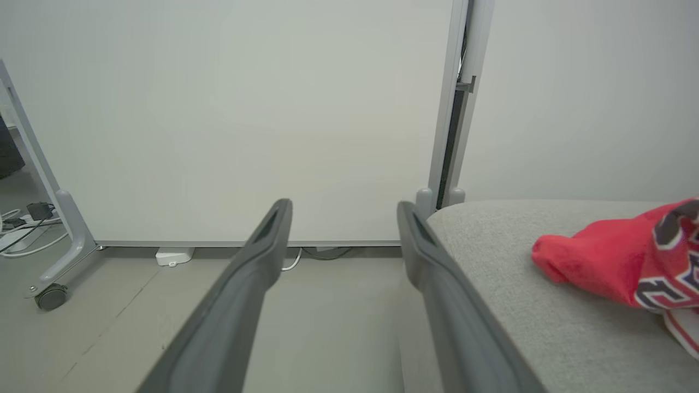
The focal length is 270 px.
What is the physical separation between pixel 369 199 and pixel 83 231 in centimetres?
81.1

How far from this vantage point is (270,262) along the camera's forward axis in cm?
8.3

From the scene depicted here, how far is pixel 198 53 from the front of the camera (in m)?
0.526

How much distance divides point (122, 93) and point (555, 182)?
1.028 metres

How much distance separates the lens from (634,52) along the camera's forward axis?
503 millimetres

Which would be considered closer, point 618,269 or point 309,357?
point 618,269

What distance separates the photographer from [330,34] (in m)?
0.510

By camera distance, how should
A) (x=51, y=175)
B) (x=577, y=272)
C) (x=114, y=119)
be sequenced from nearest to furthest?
1. (x=577, y=272)
2. (x=114, y=119)
3. (x=51, y=175)

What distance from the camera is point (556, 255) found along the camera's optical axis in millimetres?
224

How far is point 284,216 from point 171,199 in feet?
2.406

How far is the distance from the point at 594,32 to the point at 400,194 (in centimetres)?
50.8

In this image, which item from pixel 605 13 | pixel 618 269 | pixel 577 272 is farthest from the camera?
pixel 605 13

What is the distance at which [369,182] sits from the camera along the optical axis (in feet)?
2.165

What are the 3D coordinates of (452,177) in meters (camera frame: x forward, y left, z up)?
(0.654, -0.260, 0.046)

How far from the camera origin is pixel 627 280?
175mm

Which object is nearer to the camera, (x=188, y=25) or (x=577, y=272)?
(x=577, y=272)

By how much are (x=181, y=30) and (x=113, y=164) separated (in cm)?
37.5

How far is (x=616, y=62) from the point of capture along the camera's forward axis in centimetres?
51.4

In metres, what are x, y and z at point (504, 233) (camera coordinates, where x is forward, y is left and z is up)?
(0.310, -0.185, -0.044)

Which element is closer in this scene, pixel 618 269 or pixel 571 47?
pixel 618 269

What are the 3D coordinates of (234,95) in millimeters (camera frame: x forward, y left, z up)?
(565, 241, 216)

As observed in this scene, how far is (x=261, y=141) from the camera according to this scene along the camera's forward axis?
24.08 inches

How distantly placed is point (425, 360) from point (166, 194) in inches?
27.58
